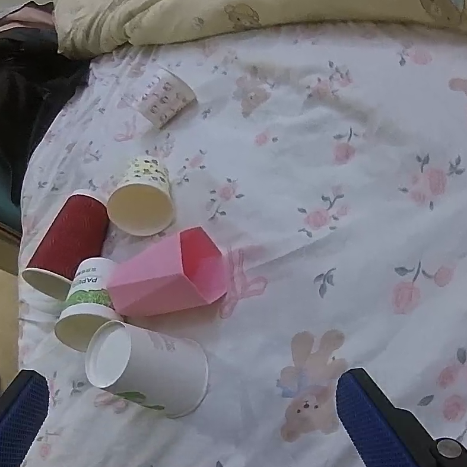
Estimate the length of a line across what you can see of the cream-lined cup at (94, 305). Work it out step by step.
Physical size ≈ 9.9 cm
Endpoints: (77, 349), (112, 261)
Size in the image = √((112 - 77)² + (349 - 261)²) = 95 px
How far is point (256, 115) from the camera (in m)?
0.381
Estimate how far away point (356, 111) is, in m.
0.287
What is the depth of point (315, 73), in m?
0.330
